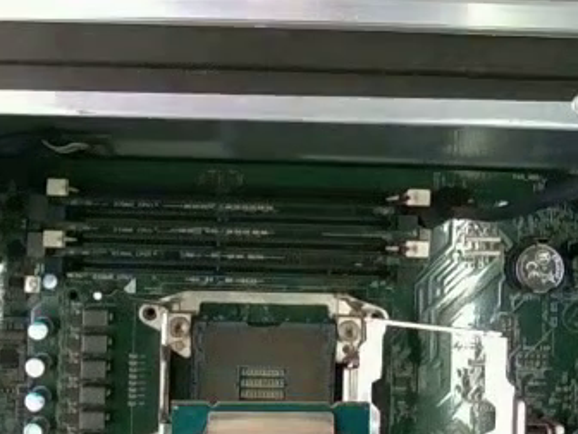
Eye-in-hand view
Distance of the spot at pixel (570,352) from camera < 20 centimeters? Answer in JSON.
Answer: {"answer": false}
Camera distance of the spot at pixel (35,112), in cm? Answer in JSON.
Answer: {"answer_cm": 13.4}
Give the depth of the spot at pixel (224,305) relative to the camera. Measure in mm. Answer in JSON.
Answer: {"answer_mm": 281}
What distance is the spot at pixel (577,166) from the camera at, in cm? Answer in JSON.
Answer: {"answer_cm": 26.3}
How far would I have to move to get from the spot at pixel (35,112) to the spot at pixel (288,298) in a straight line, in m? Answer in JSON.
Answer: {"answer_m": 0.166}
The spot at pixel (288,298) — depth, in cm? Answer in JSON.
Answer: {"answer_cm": 28.2}
